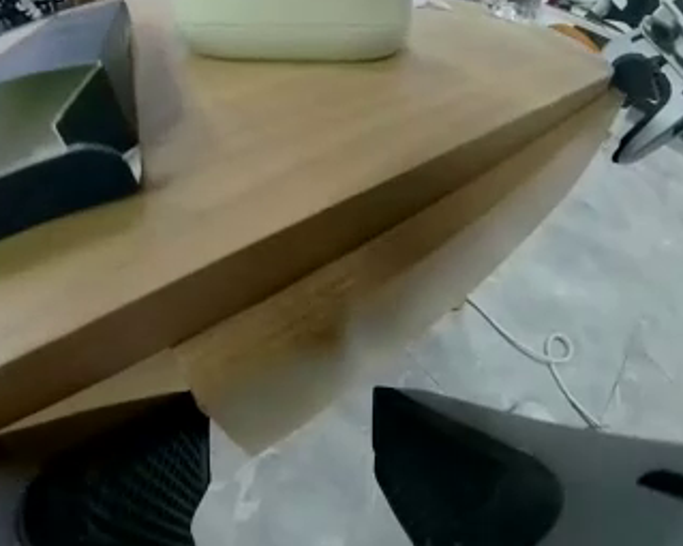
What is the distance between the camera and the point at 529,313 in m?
0.65

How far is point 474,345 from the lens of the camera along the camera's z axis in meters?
0.60

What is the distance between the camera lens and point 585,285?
71.5 centimetres

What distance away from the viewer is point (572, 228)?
2.716 ft

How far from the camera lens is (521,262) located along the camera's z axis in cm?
72.7

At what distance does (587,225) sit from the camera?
84.4 cm

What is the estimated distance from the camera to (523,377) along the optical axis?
57.4 cm

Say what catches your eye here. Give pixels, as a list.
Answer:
- dark holder (28, 178)
- drawer (328, 347)
